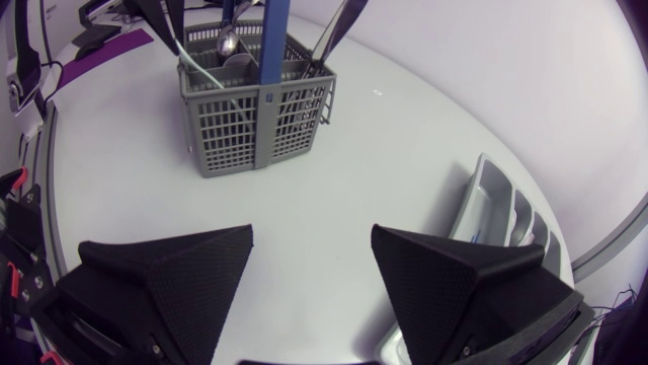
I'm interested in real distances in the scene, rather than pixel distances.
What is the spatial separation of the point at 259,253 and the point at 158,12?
0.800ft

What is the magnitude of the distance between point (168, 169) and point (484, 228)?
0.47 m

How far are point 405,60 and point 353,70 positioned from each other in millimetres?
252

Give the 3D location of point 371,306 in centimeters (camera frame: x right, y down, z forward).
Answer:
(5.6, 13.5, 19.6)

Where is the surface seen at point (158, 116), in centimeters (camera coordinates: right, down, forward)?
(-24.7, -8.7, 29.5)

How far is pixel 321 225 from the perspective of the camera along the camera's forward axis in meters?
0.24

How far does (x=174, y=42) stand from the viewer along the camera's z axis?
5.91 inches

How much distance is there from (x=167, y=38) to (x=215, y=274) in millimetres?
191

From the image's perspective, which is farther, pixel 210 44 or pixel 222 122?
pixel 210 44

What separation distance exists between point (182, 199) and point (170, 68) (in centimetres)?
34.2

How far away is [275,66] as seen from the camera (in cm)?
17.0

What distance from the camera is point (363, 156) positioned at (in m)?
0.33

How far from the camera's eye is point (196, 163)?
0.26 m

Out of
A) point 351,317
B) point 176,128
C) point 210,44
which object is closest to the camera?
point 351,317

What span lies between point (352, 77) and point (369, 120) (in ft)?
0.53

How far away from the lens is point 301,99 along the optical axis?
0.22m

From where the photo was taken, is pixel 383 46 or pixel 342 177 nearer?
pixel 342 177

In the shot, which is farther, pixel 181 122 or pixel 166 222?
pixel 181 122

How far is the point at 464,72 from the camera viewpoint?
530 mm

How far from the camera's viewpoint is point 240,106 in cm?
19.8

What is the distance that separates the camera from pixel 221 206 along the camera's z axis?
0.23m

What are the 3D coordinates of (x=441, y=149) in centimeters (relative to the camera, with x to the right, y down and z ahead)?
(24.4, -4.1, 39.3)

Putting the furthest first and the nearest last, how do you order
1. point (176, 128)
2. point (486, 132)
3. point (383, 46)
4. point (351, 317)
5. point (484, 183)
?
point (383, 46) > point (486, 132) > point (484, 183) > point (176, 128) > point (351, 317)
